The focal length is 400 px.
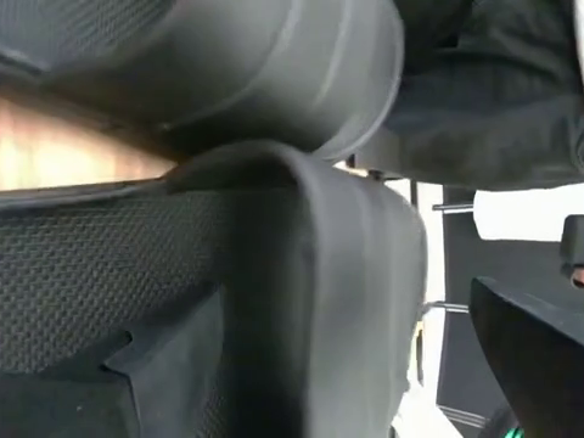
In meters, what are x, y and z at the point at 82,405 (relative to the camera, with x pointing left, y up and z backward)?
(0.026, -0.023, -0.050)

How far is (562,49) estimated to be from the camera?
465 millimetres

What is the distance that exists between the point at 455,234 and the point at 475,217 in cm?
16.0

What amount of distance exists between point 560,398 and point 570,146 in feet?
1.751

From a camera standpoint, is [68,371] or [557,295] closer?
[68,371]

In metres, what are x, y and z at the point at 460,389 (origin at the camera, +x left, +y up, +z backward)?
(-0.939, -0.952, -2.119)

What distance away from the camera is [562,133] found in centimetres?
49.0

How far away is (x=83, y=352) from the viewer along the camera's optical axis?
0.217 feet

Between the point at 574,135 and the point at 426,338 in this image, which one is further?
the point at 426,338

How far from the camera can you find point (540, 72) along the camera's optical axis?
492 mm

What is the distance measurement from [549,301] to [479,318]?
2.259m

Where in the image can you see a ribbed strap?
(323, 268)

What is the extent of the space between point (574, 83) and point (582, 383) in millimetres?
540

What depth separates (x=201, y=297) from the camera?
3.59 inches

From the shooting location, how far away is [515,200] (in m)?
2.025

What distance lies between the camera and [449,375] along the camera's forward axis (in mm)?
2169

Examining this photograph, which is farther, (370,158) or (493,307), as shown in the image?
(370,158)

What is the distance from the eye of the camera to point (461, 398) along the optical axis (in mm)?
2109
